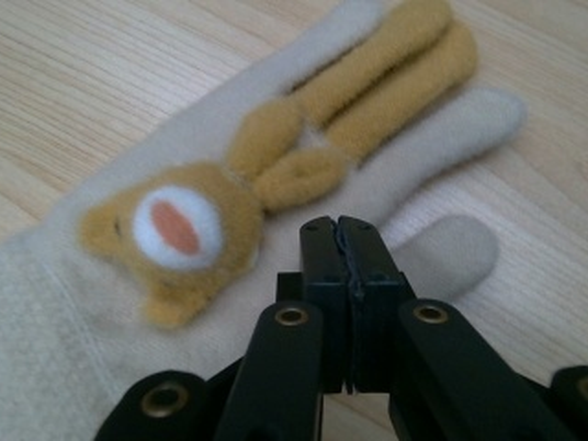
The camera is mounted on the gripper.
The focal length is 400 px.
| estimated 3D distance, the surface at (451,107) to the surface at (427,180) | 2.7 cm |
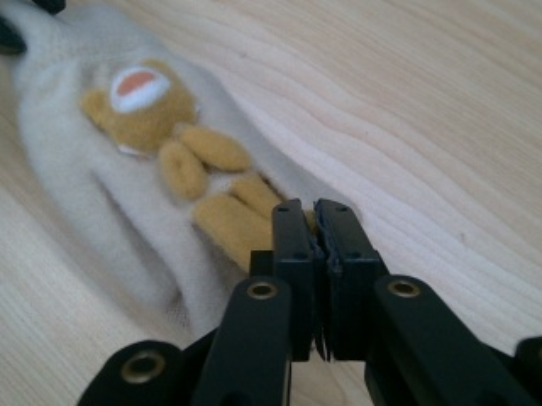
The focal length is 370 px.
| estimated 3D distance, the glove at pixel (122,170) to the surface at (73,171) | 1.9 cm |
